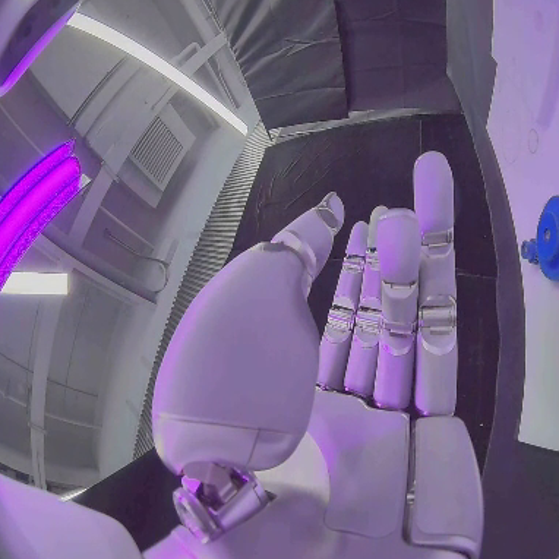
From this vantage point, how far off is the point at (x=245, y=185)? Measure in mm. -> Approx. 1416 mm
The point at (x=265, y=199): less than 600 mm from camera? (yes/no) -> No
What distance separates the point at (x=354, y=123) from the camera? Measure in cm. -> Approx. 107.1 cm
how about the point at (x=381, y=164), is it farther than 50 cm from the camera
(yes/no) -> Yes
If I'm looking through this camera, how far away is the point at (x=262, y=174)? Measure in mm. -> Approx. 1342 mm
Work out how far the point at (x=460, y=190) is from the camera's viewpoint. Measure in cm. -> Approx. 60.2 cm
